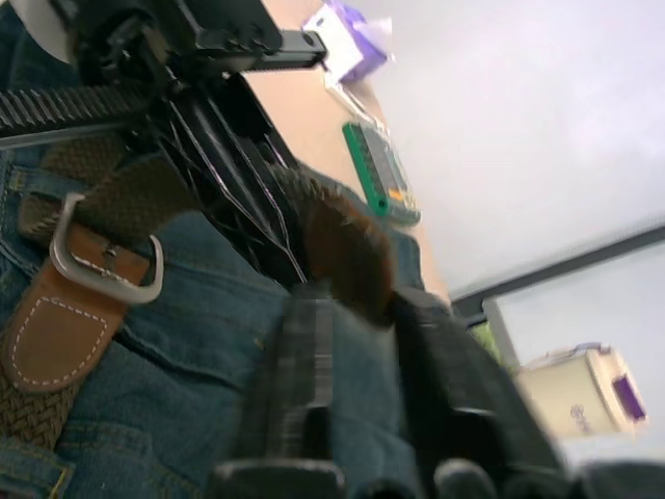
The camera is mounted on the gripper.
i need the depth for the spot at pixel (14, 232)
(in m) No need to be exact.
0.18 m.
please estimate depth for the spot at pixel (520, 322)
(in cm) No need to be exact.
76 cm.
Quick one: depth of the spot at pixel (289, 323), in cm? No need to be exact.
8 cm.
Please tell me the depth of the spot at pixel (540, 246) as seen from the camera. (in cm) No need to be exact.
77 cm.
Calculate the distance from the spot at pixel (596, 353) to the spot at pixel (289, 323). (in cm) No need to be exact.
45 cm.
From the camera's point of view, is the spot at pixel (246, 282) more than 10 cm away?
Yes.
